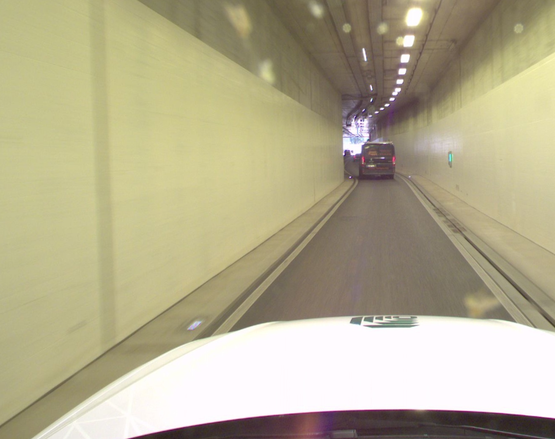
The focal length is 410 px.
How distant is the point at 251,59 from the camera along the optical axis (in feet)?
23.8

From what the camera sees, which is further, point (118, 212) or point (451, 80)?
point (451, 80)

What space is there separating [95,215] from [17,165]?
76 centimetres

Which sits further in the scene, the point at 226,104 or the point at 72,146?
the point at 226,104

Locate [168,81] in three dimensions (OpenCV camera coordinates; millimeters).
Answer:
(-1117, -1475, 4662)

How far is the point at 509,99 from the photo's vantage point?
713 cm

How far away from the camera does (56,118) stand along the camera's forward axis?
3.29 metres

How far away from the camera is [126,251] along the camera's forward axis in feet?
13.6

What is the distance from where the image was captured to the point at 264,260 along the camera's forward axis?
21.5 ft

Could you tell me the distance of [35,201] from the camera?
10.4ft

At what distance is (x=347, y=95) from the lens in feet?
81.1

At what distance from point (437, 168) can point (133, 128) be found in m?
16.8

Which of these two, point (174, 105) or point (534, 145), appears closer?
point (174, 105)

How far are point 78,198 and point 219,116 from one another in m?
2.81

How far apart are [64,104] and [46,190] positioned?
0.62 metres

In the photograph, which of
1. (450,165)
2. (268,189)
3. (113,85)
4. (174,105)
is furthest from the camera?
(450,165)

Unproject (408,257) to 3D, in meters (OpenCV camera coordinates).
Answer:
(2.08, 0.60, 6.29)

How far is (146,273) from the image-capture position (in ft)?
14.5

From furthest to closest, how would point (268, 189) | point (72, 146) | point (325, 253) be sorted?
point (268, 189) → point (325, 253) → point (72, 146)

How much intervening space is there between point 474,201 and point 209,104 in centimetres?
821

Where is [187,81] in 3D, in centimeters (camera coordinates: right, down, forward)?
(-102, -164, 514)

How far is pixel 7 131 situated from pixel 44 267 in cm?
92

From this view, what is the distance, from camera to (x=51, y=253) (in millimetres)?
3328
